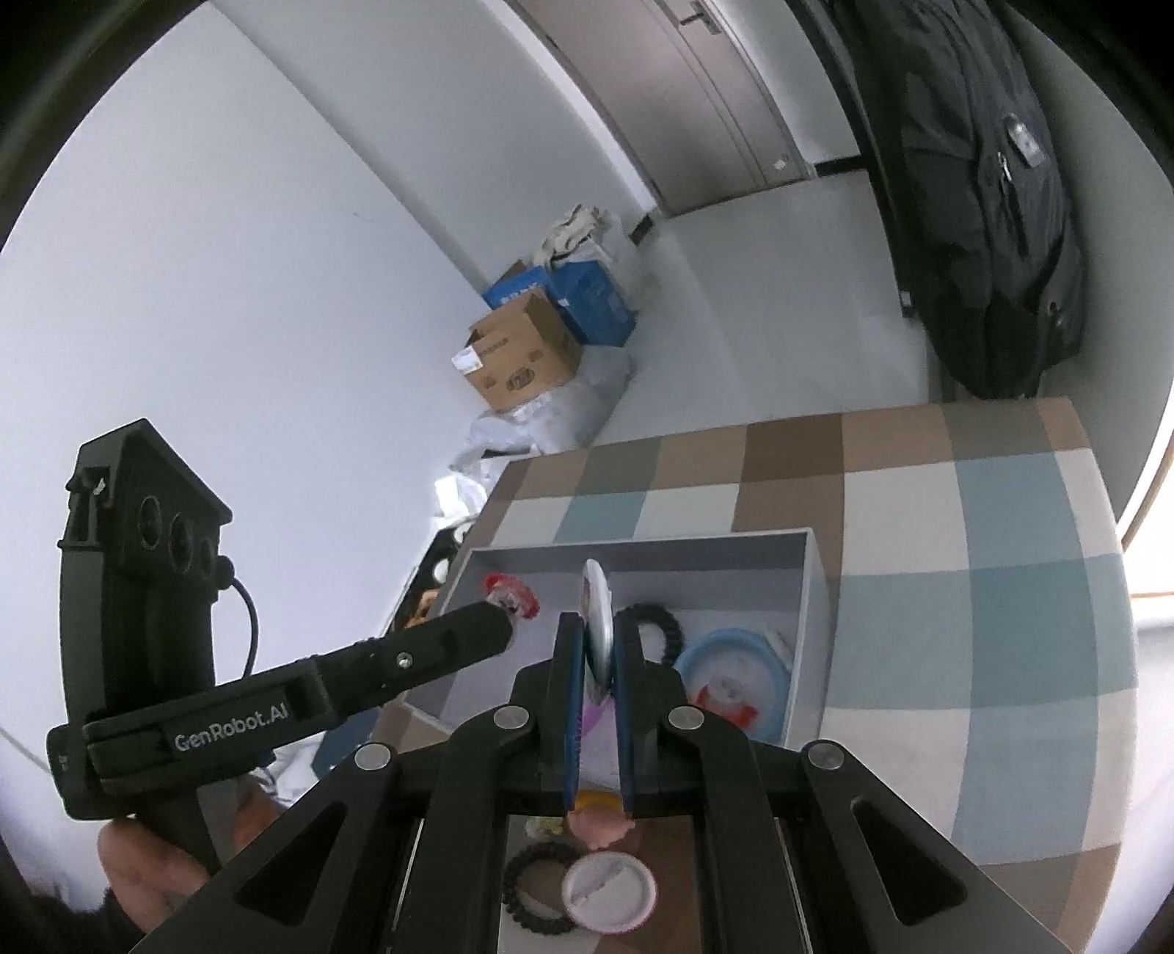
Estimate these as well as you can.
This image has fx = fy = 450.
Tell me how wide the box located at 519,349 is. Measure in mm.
Approximately 294 mm.

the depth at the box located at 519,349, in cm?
Approximately 108.0 cm.

